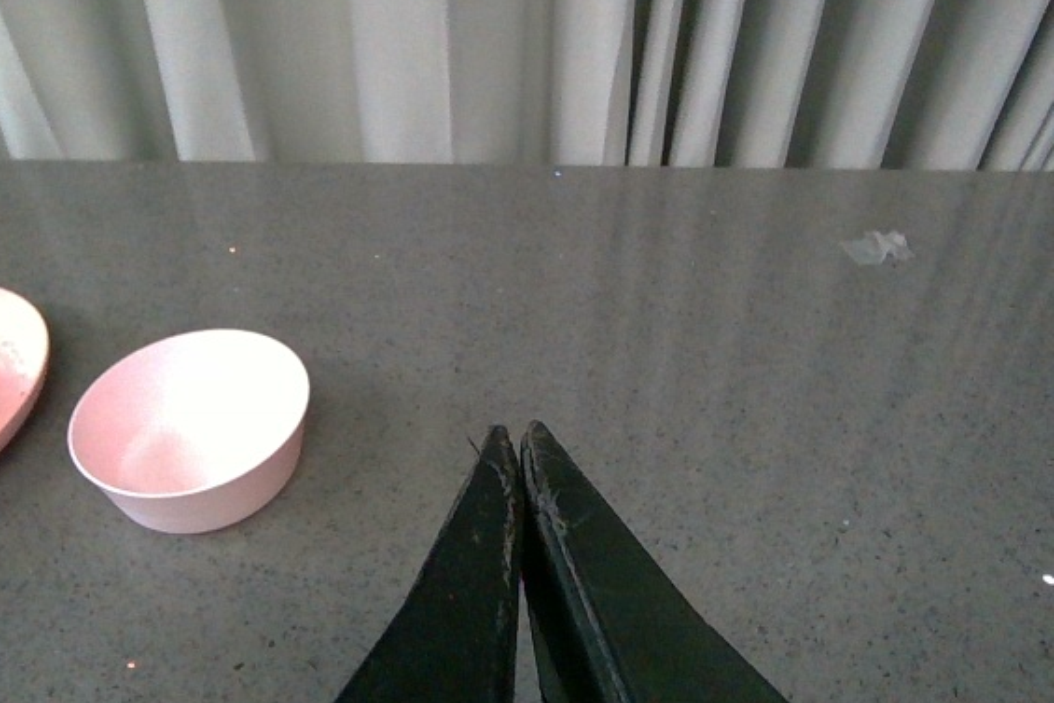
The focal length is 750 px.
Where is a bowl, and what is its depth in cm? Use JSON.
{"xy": [193, 429], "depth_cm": 42.5}
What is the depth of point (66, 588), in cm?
34.4
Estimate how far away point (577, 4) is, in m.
0.638
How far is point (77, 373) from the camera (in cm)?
47.2
